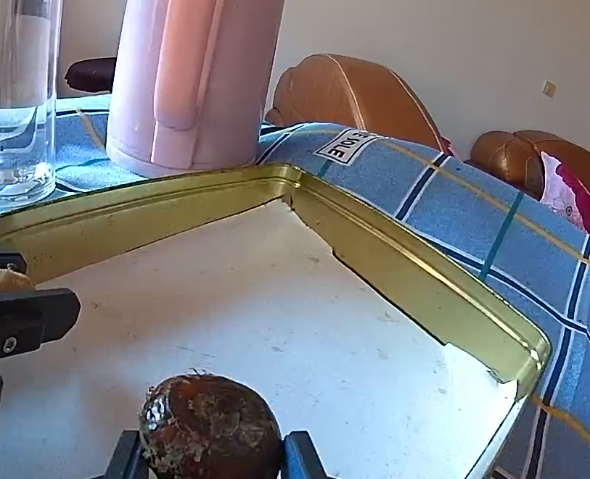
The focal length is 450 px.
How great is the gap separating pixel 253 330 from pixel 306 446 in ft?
0.358

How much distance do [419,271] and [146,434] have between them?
7.18 inches

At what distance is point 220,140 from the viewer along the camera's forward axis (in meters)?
0.351

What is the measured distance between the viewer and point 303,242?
28.0 cm

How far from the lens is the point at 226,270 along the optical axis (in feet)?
0.781

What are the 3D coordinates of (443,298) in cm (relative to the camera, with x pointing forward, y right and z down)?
(23.4, 8.2, 2.9)

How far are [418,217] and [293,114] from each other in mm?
1461

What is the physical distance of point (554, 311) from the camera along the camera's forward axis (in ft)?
0.941

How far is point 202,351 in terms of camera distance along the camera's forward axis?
18.6 centimetres

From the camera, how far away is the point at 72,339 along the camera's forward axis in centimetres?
16.9

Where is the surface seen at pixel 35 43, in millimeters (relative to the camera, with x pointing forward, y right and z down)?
(233, -155, -136)

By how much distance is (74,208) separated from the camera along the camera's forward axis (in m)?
0.188

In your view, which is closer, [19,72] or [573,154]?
[19,72]

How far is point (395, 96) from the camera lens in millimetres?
1273

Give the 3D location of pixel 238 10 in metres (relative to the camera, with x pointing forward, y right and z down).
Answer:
(0.292, -0.033, -0.168)

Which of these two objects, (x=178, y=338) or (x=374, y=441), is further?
(x=178, y=338)

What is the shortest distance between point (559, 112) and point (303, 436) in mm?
3065

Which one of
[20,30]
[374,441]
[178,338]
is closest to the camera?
[374,441]

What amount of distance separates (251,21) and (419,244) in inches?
8.07

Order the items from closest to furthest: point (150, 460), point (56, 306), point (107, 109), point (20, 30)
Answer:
1. point (150, 460)
2. point (56, 306)
3. point (20, 30)
4. point (107, 109)

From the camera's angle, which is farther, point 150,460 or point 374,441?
point 374,441

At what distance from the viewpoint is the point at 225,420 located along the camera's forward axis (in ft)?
0.336

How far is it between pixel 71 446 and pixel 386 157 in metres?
0.333
